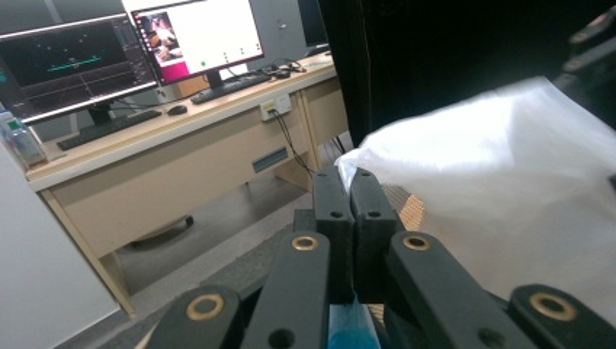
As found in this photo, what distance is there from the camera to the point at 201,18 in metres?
1.618

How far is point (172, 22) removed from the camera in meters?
1.548

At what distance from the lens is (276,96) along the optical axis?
1.569 m

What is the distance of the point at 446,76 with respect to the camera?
1.350 m

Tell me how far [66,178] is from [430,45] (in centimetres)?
153.0

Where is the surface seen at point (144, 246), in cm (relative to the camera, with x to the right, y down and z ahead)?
(-98.1, 42.9, 187.1)

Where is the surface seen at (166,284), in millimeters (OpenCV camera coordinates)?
(-697, 536, 1532)

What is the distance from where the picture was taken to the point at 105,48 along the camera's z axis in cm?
142.8

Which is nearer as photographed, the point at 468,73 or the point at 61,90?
the point at 468,73

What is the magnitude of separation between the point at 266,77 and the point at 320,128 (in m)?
0.409

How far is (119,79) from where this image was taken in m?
1.492

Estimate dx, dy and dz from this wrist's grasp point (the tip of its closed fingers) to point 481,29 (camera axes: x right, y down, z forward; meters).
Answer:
(0.632, -0.545, 1.050)

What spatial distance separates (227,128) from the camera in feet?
4.861

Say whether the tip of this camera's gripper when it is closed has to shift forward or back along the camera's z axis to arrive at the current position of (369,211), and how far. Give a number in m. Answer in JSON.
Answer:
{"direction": "back", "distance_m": 0.030}

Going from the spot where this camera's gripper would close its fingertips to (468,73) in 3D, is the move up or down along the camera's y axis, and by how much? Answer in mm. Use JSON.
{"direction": "up", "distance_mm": 418}

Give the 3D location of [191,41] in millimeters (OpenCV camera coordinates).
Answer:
(-610, -688, 1623)

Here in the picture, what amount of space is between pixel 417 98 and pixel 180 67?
1206 mm

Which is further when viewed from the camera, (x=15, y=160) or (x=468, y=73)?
(x=468, y=73)

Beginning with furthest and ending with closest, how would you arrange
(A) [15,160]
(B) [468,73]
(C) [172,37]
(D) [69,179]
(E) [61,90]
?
(C) [172,37] → (E) [61,90] → (B) [468,73] → (D) [69,179] → (A) [15,160]

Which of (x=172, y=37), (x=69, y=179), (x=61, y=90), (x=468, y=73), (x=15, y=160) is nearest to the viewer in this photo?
(x=15, y=160)

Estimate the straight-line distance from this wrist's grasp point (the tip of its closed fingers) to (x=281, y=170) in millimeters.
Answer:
2149

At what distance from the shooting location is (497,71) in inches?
46.56

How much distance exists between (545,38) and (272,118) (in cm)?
113.2

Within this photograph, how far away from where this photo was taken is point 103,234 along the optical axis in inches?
50.37

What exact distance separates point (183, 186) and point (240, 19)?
38.58 inches

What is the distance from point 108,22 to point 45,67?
0.324 m

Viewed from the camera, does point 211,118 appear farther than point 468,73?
Yes
